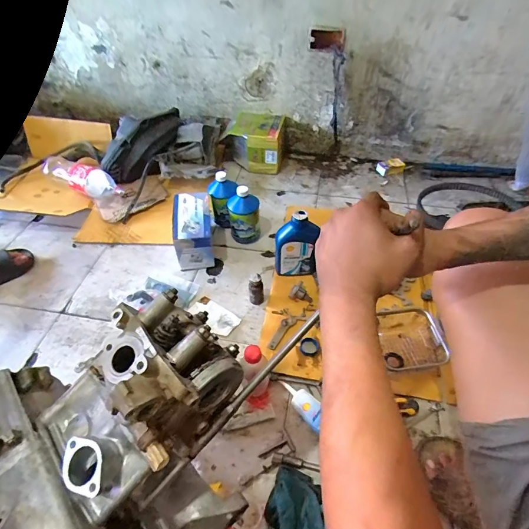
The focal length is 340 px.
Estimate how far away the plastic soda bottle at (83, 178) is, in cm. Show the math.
Endpoints: (48, 157), (121, 195)
True size ~ 28.0 cm
Apparent size = sqrt((121 - 48)**2 + (195 - 157)**2) = 82 px
Distance from the camera = focal length * true size / apparent size = 340 * 28.0 / 82 = 116.1 cm
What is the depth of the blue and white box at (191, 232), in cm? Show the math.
Endpoints: (189, 193), (195, 270)
True size ~ 21.8 cm
Apparent size = sqrt((195 - 189)**2 + (270 - 193)**2) = 77 px
Distance from the camera = focal length * true size / apparent size = 340 * 21.8 / 77 = 96.3 cm
